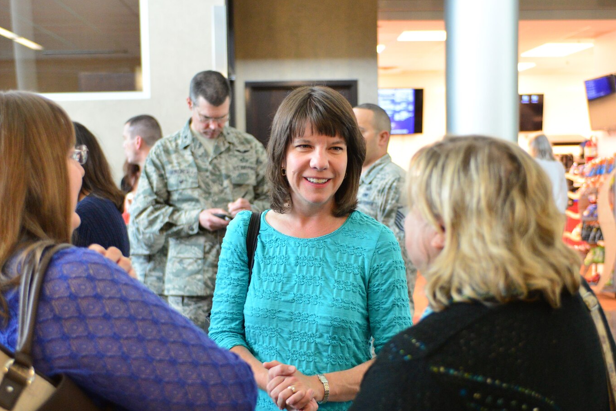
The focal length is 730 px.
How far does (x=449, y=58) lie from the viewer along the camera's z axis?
6304mm

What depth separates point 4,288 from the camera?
1.01 m

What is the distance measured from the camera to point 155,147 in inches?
138

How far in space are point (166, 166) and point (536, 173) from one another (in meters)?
2.62

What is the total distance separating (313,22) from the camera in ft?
23.8

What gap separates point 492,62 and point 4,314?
18.7 ft

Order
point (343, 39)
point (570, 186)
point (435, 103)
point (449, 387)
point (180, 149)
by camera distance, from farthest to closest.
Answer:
point (435, 103) → point (570, 186) → point (343, 39) → point (180, 149) → point (449, 387)

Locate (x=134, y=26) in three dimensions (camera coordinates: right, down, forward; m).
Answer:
(-1.38, -1.43, 5.87)

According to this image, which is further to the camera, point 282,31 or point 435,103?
point 435,103

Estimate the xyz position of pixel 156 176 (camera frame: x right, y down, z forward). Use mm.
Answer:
(-721, -137, 3483)

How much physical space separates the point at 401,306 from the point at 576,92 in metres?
13.0

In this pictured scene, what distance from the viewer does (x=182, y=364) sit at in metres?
1.01

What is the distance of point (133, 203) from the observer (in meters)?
3.50

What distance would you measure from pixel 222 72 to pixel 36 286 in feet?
16.2

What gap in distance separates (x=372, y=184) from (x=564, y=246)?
2.53 metres

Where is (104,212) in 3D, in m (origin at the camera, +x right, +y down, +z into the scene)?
(-0.72, 0.02, 2.58)

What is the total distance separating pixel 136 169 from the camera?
4.80m

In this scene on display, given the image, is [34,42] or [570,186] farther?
[570,186]

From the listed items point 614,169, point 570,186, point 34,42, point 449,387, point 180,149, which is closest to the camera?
point 449,387

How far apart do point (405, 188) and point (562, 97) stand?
525 inches

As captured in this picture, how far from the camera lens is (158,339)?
1000mm

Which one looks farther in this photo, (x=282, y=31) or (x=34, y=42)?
(x=282, y=31)

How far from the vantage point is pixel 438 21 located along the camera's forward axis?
26.2 ft
